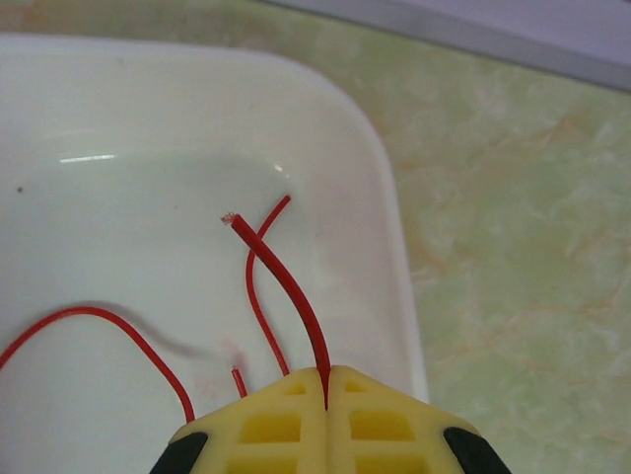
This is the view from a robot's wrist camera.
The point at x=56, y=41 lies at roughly 11 centimetres from the camera.
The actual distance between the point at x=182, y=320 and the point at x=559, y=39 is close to 33 centimetres.
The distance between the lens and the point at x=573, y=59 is 30 centimetres.
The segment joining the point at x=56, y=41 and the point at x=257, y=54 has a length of 6 centimetres.
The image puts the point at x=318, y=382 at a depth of 8 centimetres.
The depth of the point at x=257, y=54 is 13 centimetres.
